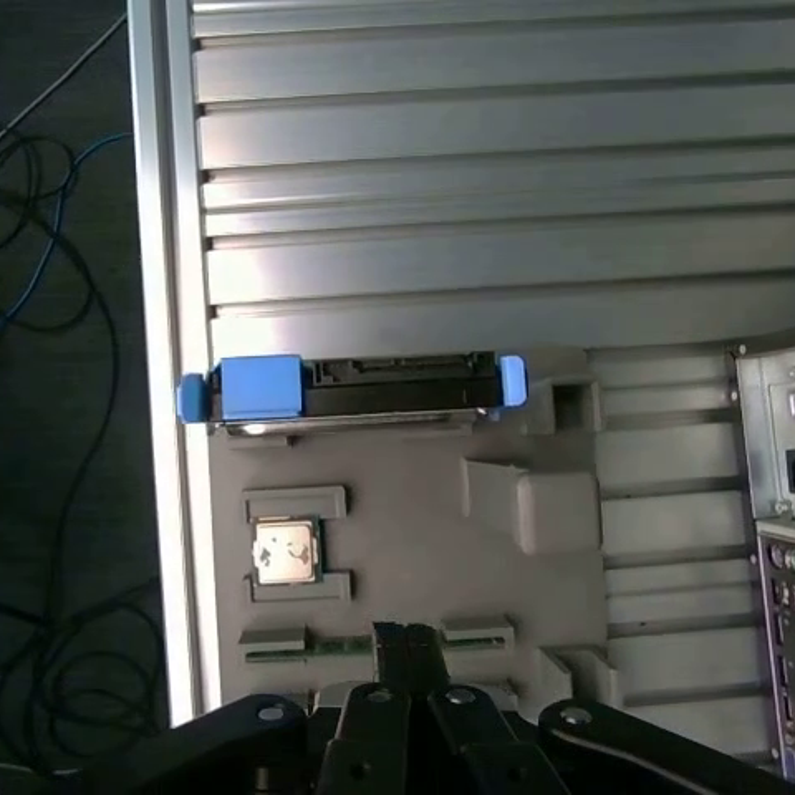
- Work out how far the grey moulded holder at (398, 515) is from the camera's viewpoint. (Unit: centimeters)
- 36.7 centimeters
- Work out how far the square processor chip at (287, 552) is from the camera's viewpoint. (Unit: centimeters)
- 35.4 centimeters
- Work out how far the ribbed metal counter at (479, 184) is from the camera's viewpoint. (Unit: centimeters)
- 38.2 centimeters
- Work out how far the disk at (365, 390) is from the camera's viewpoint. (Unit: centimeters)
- 22.1 centimeters
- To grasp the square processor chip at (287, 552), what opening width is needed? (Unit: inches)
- 1.5 inches
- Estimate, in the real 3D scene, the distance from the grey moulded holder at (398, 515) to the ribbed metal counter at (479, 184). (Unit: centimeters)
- 19.8 centimeters
